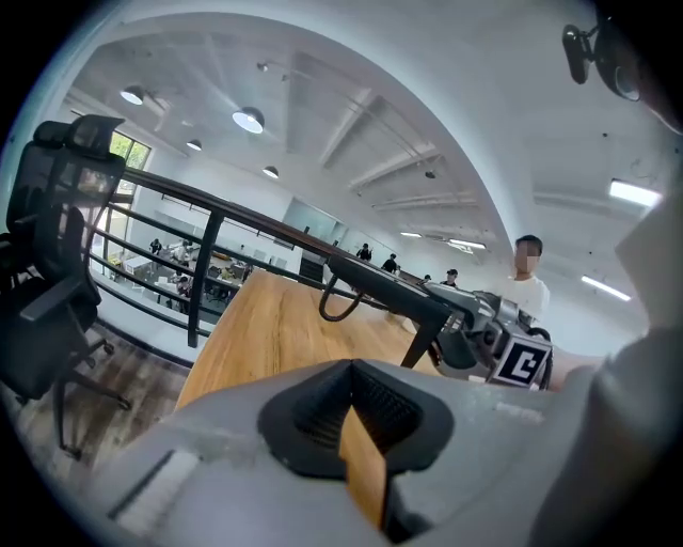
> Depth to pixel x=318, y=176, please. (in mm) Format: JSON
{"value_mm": 5601}
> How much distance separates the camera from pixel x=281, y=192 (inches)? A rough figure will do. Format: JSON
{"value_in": 223}
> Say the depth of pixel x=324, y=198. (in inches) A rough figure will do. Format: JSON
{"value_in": 241}
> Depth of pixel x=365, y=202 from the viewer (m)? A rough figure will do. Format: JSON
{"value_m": 6.58}
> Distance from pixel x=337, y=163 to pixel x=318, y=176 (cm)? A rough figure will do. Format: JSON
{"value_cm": 107}
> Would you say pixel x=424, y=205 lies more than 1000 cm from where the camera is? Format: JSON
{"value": false}
